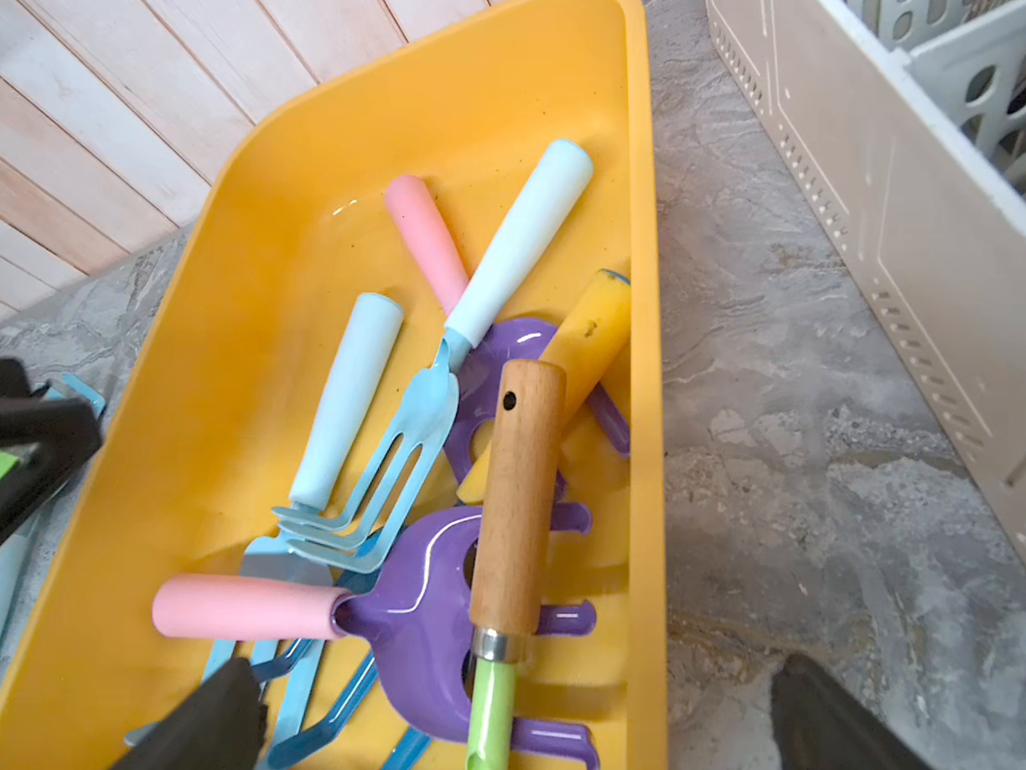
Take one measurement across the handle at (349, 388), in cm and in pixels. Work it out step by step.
Physical size: about 10.2 cm
Edges: (306, 506), (384, 297)
Apparent size = sqrt((384 - 306)^2 + (506 - 297)^2) = 223 px
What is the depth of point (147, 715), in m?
0.247
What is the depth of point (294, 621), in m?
0.215
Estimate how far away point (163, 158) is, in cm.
49.4
